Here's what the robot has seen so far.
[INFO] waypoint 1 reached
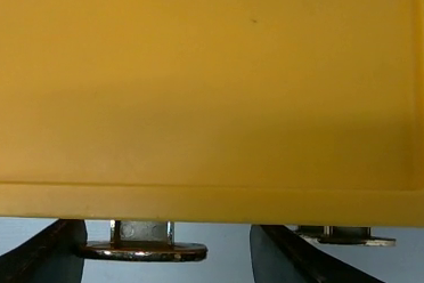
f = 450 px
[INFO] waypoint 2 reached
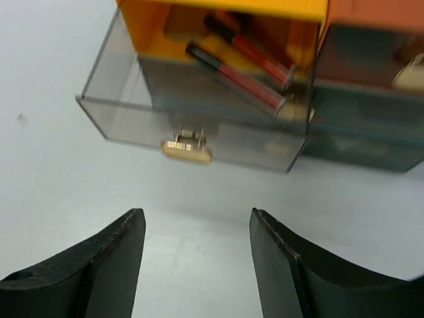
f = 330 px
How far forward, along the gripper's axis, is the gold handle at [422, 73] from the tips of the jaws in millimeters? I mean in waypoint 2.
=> I'd say 144 mm.
